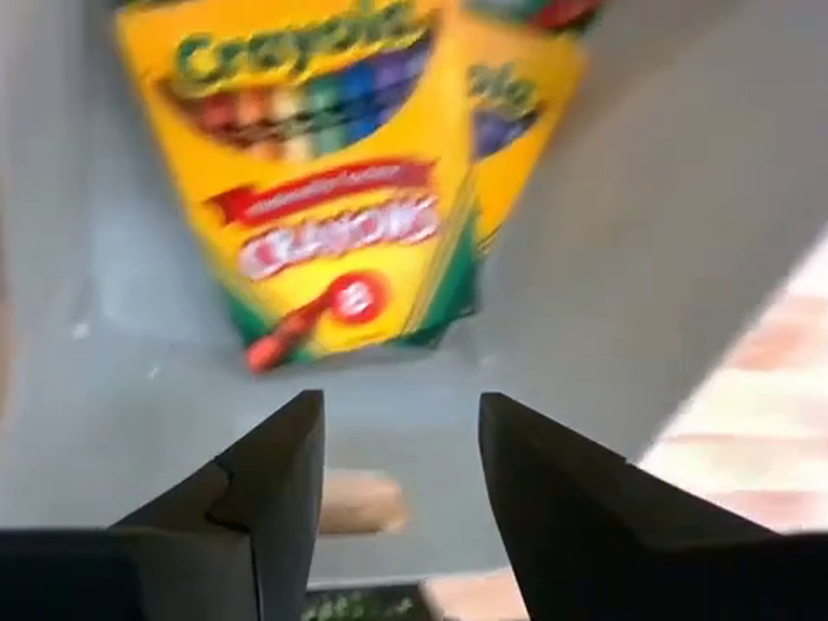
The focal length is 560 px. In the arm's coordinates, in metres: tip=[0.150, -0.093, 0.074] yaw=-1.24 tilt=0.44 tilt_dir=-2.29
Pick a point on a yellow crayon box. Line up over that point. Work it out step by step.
Yellow crayon box: at (302, 92)
Spot straight below the gripper: (346, 261)
Gap right in the picture ~ -0.008 m
Gap up in the picture ~ 0.042 m
Picture right, in the arm's axes = (cos(yaw), sin(yaw)) = (cos(-1.24), sin(-1.24)) = (0.325, -0.946)
Picture up, in the arm's axes = (-sin(yaw), cos(yaw)) = (0.946, 0.325)
Move = gap right * picture right + gap up * picture up = -0.008 * (0.325, -0.946) + 0.042 * (0.946, 0.325) = (0.037, 0.021) m
Goal = tip + move = (0.150, -0.093) + (0.037, 0.021) = (0.187, -0.072) m
Distance to move = sqrt(0.037**2 + 0.021**2) = 0.043 m
Lined up before moving (within 0.02 m)? 0.043 >= 0.02, so no
